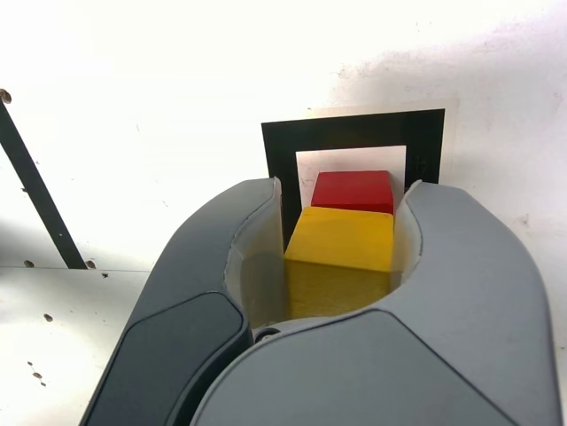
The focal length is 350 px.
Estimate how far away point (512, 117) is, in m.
0.171
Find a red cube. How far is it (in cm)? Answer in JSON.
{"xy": [365, 191], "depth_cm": 17.9}
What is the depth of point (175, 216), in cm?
24.2
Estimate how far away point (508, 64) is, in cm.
16.0
